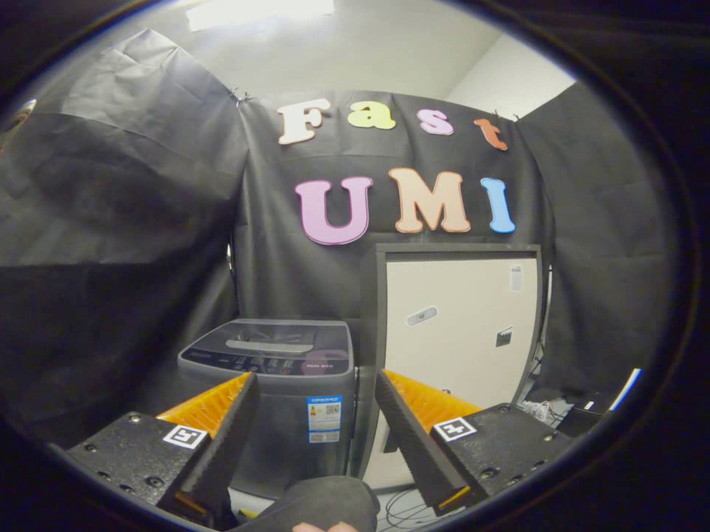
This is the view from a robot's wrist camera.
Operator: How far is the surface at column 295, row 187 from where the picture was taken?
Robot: 0.612 meters
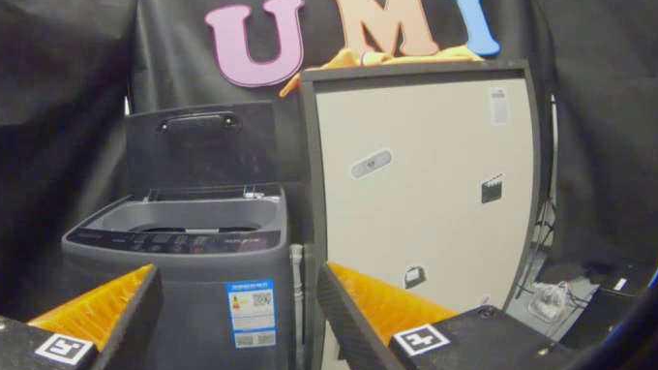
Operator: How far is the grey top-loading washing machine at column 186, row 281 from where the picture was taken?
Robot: 0.362 meters
